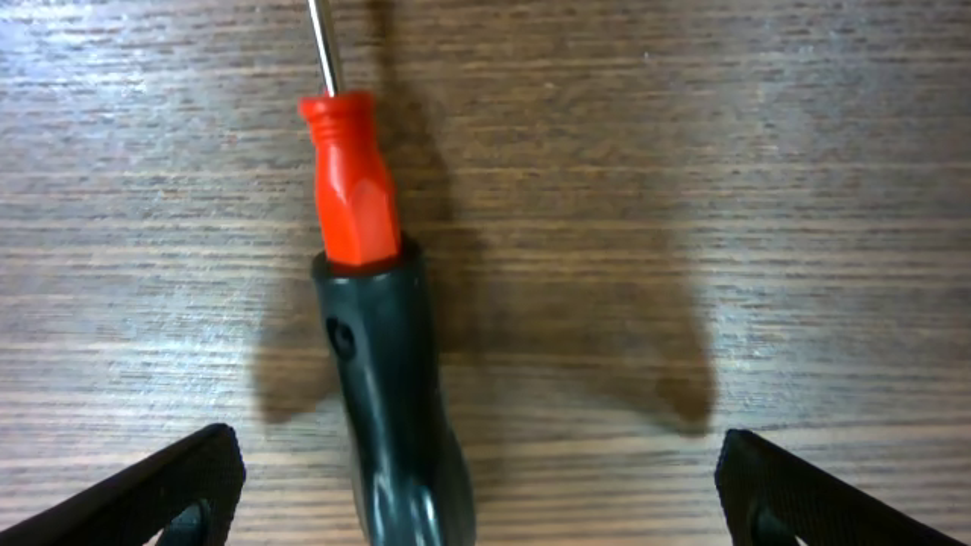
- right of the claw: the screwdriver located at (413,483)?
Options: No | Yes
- No
